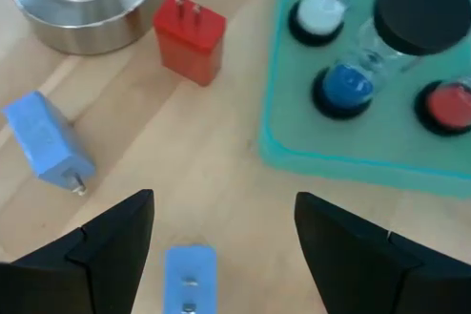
What move in the gripper's own frame would carry the fingertips to the small blue block seen at x=190, y=282? Roughly is fine. 12 millimetres to the left, 64 millimetres down and 31 millimetres forward, gripper frame.
What move in the gripper's own frame would carry the fingertips to the red block seen at x=190, y=38? Roughly is fine. 13 millimetres to the left, 55 millimetres up and 120 millimetres forward, gripper frame.
